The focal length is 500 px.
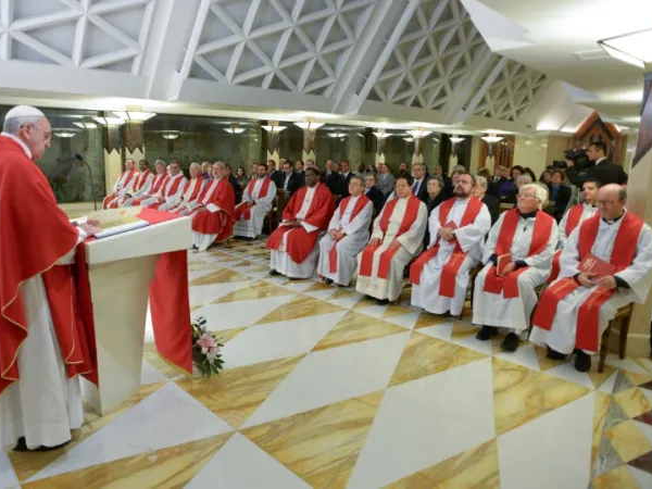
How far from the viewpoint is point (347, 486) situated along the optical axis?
8.26 feet

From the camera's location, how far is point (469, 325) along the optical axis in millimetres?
5037

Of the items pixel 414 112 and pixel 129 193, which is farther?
pixel 414 112

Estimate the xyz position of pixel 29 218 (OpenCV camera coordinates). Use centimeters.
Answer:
(-142, -12, 239)

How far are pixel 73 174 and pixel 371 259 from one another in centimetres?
1058

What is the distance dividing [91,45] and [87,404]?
7342mm

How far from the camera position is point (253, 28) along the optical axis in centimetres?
1022

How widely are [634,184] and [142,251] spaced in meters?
3.88

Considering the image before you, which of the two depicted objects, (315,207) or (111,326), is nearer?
(111,326)

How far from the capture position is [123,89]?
903 cm

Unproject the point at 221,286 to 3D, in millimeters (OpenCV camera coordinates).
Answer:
(-1296, 516, 6202)

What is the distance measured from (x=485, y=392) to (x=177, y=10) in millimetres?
8015

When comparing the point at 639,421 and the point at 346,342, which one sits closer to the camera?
the point at 639,421

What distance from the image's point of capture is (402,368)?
12.9 ft

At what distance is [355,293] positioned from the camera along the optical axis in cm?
601

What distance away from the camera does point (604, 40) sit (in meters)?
3.70

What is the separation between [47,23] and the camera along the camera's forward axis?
777 centimetres

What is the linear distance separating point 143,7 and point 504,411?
27.9ft

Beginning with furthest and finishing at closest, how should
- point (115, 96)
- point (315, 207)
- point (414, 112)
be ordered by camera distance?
1. point (414, 112)
2. point (115, 96)
3. point (315, 207)

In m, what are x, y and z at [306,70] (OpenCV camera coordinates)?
(-0.43, -3.93, 11.36)

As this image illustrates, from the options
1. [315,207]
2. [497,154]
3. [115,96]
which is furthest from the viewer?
[497,154]

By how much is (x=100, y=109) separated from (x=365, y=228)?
830 centimetres

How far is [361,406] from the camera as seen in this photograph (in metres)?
3.32
